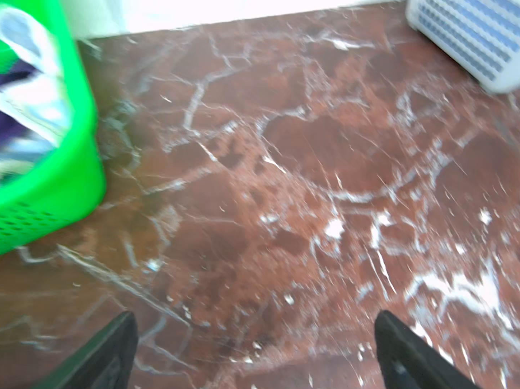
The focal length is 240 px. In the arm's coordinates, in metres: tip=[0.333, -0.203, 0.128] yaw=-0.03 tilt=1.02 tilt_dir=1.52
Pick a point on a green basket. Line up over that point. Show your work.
Green basket: at (47, 210)
Spot straight below the gripper: (249, 339)
Gap right in the image ≈ -0.161 m
Gap up in the image ≈ 0.082 m
Image right, in the arm's axes = (cos(yaw), sin(yaw)) = (cos(-0.03), sin(-0.03)) = (1.000, -0.030)
Image up, in the arm's axes = (-sin(yaw), cos(yaw)) = (0.030, 1.000)
Move = gap right × image right + gap up × image up = -0.161 × (1.000, -0.030) + 0.082 × (0.030, 1.000) = (-0.159, 0.087) m
New position = tip + move = (0.333, -0.203) + (-0.159, 0.087) = (0.174, -0.116) m
Distance to move = √((-0.159)² + 0.087²) = 0.181 m
Lined up to begin with (within 0.02 m)? 0.181 ≥ 0.02, so no
